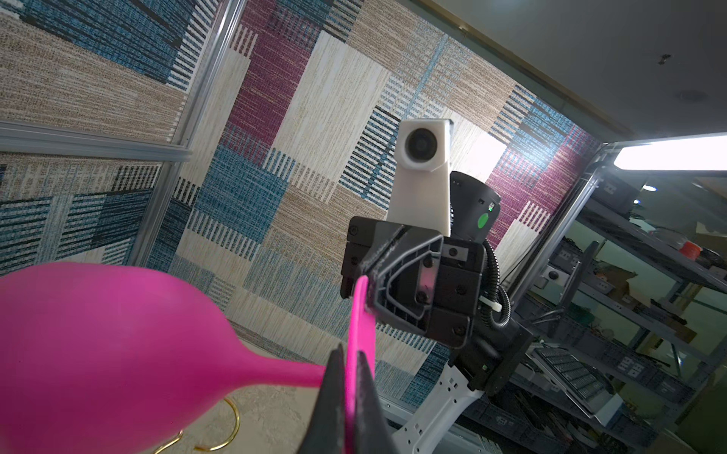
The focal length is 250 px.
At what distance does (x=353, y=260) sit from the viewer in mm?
221

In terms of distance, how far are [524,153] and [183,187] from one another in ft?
3.108

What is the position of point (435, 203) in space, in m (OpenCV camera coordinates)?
(0.065, -0.012, 0.192)

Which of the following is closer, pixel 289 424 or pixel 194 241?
pixel 289 424

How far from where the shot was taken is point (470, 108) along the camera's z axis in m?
0.663

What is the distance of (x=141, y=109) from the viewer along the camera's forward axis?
1.778 ft

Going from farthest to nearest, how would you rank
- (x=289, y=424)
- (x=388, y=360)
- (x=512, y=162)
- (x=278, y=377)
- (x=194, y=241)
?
(x=388, y=360)
(x=194, y=241)
(x=512, y=162)
(x=289, y=424)
(x=278, y=377)

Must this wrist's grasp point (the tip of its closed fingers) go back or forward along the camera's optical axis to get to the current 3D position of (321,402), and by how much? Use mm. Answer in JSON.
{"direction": "back", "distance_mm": 29}

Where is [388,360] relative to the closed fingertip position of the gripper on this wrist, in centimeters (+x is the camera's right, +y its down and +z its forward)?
(12.8, 37.4, 72.7)

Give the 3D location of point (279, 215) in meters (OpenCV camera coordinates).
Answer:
(-0.200, -0.010, 0.730)

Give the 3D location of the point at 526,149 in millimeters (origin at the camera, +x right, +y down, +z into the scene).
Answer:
(481, -178, 689)

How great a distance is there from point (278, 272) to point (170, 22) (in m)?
0.593

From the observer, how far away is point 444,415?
1.469ft

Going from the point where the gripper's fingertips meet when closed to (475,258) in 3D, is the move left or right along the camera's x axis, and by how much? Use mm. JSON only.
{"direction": "right", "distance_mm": 90}

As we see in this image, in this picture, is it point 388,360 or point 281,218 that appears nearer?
point 281,218

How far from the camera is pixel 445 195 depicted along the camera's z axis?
18.8 centimetres

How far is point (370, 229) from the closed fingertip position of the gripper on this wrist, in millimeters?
115

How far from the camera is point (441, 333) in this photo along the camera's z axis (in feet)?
0.564

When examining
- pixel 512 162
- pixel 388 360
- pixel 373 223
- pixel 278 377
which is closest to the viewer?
pixel 278 377

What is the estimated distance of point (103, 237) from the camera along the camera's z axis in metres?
0.614

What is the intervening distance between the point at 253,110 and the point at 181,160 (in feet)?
0.709

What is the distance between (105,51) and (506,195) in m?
0.918

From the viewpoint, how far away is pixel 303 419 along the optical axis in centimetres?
61.7

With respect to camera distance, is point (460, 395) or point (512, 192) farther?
point (512, 192)

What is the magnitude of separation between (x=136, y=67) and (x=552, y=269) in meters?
1.090

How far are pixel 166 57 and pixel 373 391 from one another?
705 millimetres

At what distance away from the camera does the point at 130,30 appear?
0.442m
